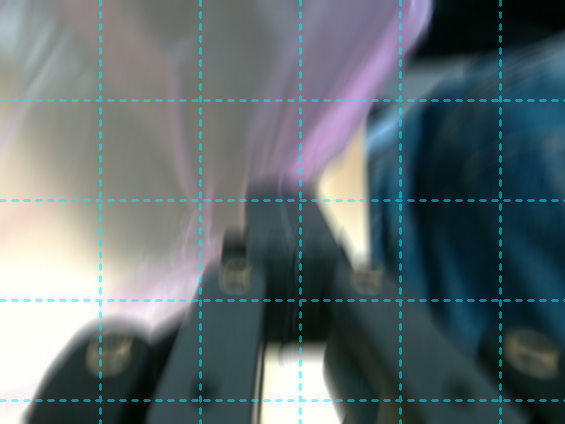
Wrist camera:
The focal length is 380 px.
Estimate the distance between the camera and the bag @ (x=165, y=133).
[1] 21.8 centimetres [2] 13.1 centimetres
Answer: 1
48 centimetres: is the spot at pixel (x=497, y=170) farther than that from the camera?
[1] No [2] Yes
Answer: 1
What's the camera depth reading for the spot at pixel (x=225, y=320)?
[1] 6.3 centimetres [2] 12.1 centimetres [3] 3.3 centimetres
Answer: 1
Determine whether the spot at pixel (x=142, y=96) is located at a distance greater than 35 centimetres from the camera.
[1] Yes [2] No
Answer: 2
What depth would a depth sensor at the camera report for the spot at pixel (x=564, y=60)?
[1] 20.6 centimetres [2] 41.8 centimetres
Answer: 1
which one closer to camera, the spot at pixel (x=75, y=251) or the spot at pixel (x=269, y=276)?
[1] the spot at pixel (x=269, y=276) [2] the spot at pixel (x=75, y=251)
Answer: 1
